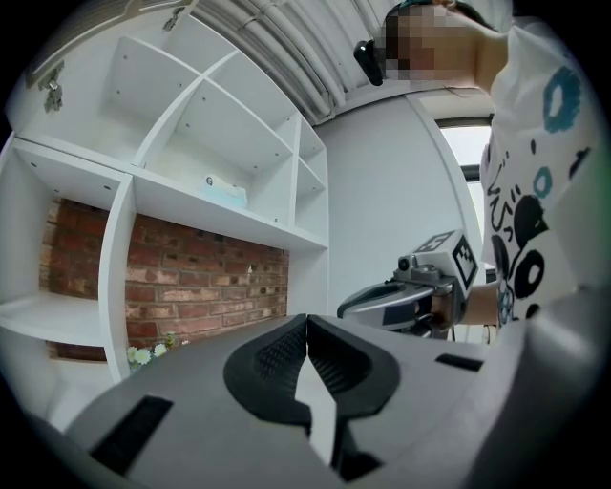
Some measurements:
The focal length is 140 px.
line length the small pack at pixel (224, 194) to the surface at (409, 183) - 103.9 cm.
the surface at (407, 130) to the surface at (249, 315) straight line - 167.0 cm.
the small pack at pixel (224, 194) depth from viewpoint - 32.3 cm.
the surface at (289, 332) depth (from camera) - 8.8 cm.
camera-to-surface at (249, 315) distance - 62.8 cm.
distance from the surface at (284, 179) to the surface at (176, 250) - 46.3 cm.
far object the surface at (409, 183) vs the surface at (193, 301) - The surface at (409, 183).
